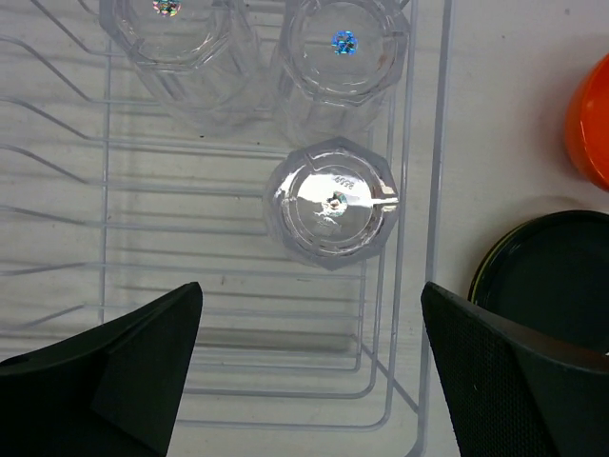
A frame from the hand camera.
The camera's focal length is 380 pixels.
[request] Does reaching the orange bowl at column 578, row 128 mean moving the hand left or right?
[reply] Right
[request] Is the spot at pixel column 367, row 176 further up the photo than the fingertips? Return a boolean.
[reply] True
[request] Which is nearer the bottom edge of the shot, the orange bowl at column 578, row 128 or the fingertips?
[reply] The fingertips
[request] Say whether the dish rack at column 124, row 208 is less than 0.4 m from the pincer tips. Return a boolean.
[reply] True
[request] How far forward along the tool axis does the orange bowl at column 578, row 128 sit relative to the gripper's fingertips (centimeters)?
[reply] Roughly 13 cm
